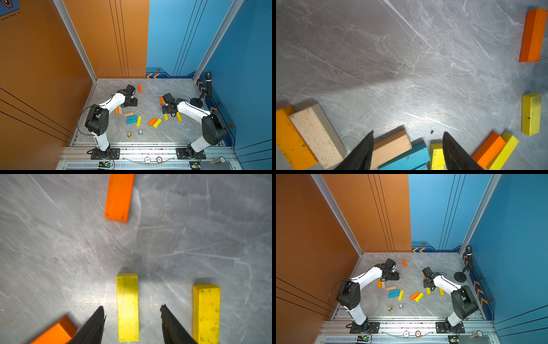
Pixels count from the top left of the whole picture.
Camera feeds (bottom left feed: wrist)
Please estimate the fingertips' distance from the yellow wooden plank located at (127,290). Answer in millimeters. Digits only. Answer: 35
